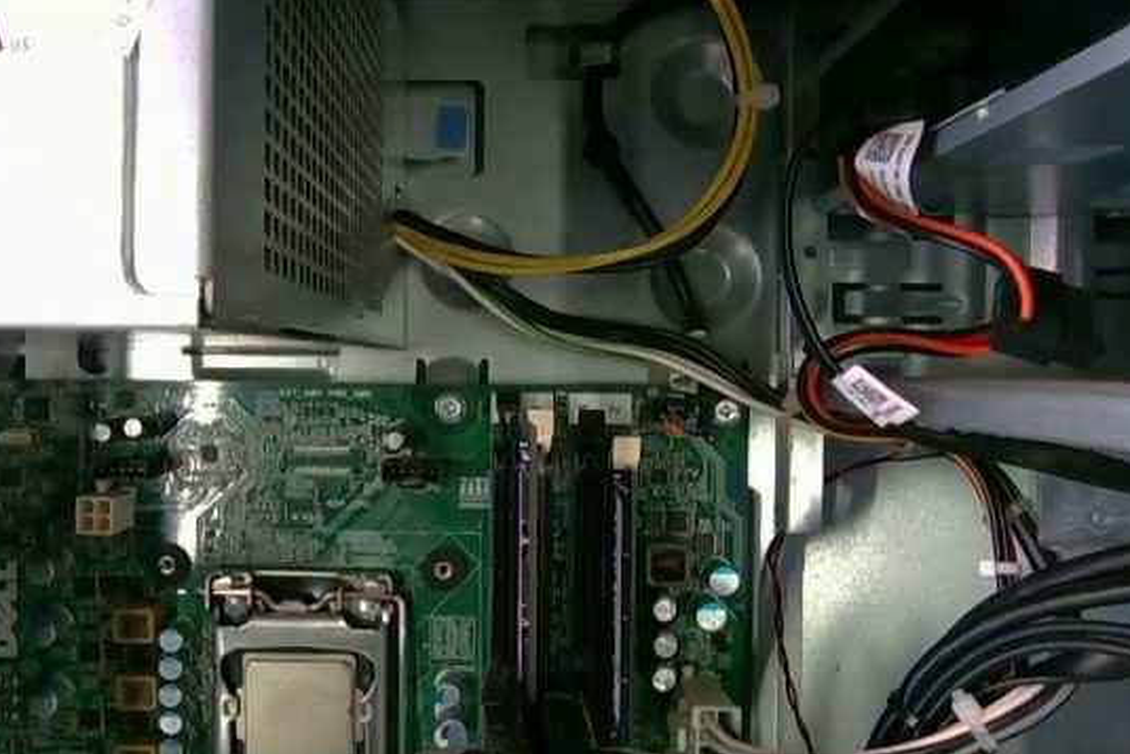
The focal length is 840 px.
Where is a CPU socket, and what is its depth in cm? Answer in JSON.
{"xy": [309, 689], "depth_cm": 21.9}
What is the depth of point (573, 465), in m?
0.22
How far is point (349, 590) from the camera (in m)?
0.22
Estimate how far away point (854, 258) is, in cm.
22.3
